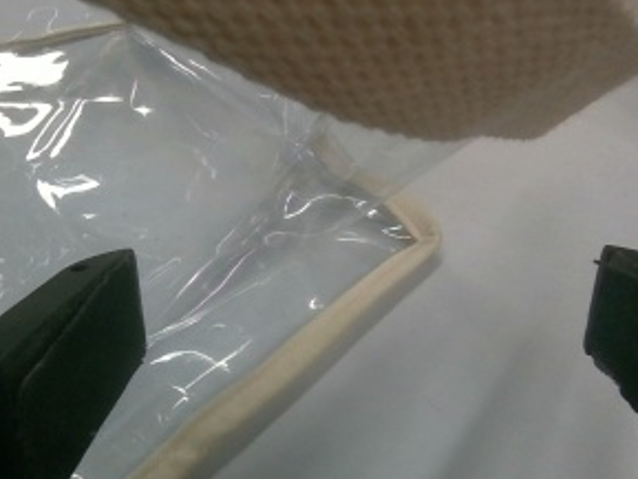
Operator: What's the spatial distance between point <433, 460> and point <524, 171>, in centimeters?
Robot: 14.9 cm
Operator: Distance, point <67, 458> to point <464, 199>, in centimeters?
Robot: 18.0 cm
Operator: How far from the camera would you say point <572, 332> is, in centimeters?
Robot: 16.7 cm
Operator: How much deeper does point <524, 171> sit in the image than point <568, 471>, in centimeters?
Robot: 9.3 cm
Operator: What distance is point <533, 142> from the camera at, in centimeters?
Robot: 24.3 cm
Operator: How far does point <568, 471> sit from point <572, 332>, in centimeters?
Robot: 5.0 cm
Operator: Depth to point <433, 460>, please. (in centimeters)
Robot: 13.2 cm
Operator: Need the farther of point <464, 199> and point <67, 458> from the camera.
Robot: point <464, 199>
